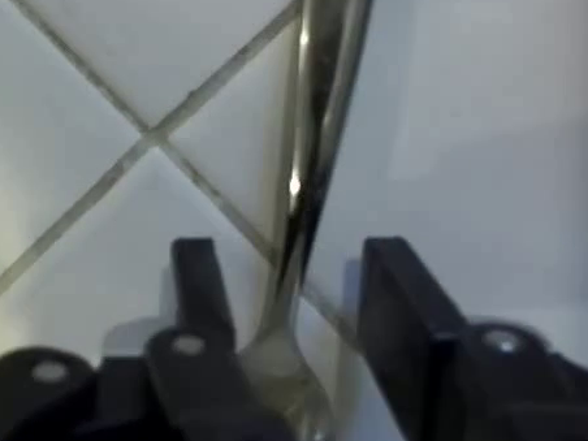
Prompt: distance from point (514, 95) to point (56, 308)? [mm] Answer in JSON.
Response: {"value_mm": 94}

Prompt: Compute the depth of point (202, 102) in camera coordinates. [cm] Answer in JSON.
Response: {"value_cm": 17.5}

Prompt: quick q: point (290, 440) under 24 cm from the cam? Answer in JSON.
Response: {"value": true}

